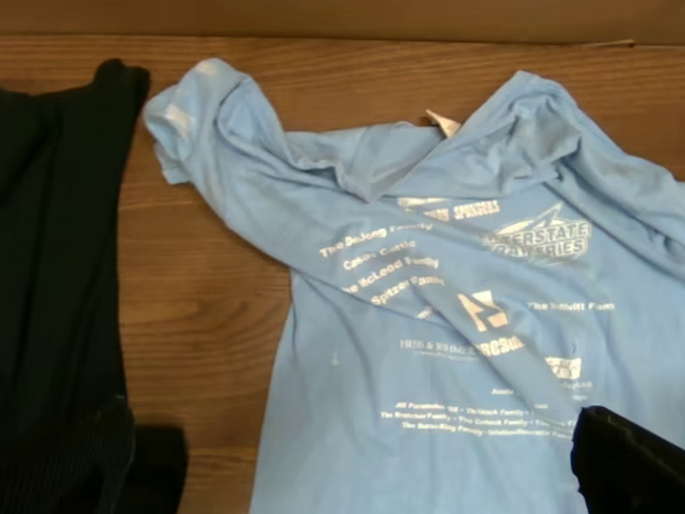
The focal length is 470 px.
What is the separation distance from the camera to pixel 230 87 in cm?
41.0

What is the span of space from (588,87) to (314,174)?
0.301 metres

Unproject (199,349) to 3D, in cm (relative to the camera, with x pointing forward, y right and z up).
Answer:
(40.3, -12.4, -8.0)

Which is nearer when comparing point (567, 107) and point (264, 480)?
point (264, 480)

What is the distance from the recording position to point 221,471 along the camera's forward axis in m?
0.389

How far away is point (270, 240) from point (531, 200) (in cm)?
25.3

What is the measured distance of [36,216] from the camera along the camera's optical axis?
403 millimetres

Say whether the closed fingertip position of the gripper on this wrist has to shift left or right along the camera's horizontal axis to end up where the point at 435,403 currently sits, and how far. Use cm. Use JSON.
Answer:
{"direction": "right", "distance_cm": 8.1}

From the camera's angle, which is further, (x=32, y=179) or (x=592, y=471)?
(x=32, y=179)

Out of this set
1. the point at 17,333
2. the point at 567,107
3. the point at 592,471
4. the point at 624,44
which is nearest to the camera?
the point at 592,471

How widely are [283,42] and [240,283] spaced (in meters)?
0.239

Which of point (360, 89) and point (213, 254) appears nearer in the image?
point (213, 254)

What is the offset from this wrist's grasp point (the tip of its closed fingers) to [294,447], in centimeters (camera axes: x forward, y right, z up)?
(30.0, -4.2, -12.9)

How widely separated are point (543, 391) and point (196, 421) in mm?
309

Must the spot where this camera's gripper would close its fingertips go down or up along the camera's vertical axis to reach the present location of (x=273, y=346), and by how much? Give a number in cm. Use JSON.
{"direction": "down", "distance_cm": 4.4}

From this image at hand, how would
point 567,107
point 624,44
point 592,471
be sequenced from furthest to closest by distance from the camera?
point 624,44 → point 567,107 → point 592,471

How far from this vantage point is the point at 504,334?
1.389 ft

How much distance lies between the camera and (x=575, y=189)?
0.445 m

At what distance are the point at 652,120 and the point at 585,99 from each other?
7.6cm

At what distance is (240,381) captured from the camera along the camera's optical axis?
40.1 centimetres

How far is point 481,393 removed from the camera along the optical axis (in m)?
0.414

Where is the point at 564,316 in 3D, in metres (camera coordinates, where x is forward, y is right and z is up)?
(0.430, 0.209, -0.056)

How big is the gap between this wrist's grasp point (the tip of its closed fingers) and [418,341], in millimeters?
332

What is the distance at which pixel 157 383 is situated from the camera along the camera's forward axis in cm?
39.6

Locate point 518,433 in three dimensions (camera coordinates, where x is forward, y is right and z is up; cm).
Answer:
(41.0, 15.9, -15.9)

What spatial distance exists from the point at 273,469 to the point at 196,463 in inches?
2.52

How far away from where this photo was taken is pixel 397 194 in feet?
1.432
